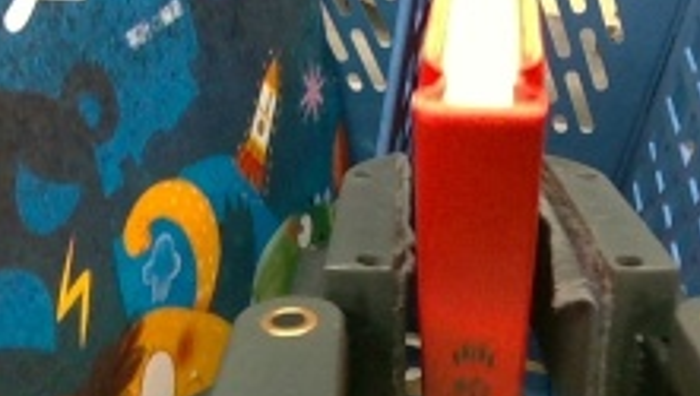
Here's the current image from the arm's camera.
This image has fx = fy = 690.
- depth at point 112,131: 15.0 centimetres.
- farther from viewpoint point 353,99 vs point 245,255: Point 353,99.
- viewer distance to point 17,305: 13.0 centimetres.
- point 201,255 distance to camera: 18.5 centimetres.
